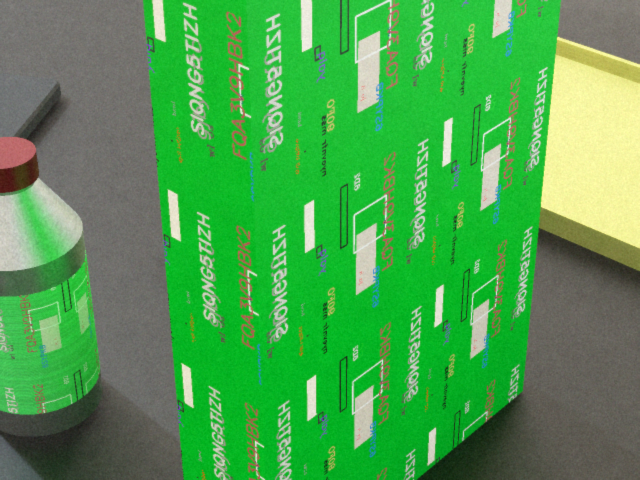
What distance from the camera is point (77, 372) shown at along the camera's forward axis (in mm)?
705

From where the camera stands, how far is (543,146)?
652 mm

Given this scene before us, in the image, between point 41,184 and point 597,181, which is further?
point 597,181

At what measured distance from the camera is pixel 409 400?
0.648 m

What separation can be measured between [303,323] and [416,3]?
5.25 inches

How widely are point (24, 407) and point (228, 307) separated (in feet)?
0.670

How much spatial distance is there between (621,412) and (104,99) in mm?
468

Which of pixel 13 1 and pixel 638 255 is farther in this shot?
pixel 13 1

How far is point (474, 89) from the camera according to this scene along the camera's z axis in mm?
587

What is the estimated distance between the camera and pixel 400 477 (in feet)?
2.199

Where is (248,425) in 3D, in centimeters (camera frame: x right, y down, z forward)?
(-2.9, 7.6, 57.0)

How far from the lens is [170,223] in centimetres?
54.5

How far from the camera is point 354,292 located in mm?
576

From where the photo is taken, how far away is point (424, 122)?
0.567 metres

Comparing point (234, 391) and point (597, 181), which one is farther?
point (597, 181)

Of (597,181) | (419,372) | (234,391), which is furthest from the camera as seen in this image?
(597,181)

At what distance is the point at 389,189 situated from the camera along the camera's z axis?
1.859 ft

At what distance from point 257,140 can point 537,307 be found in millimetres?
352

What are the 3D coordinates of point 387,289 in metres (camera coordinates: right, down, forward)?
(0.029, 0.021, 0.595)

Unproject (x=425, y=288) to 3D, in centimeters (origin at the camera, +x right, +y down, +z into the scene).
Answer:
(4.7, 2.2, 61.9)

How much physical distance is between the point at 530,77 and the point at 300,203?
0.494 ft

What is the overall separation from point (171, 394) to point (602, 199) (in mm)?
320

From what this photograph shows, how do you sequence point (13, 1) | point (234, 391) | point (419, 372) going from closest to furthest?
point (234, 391)
point (419, 372)
point (13, 1)
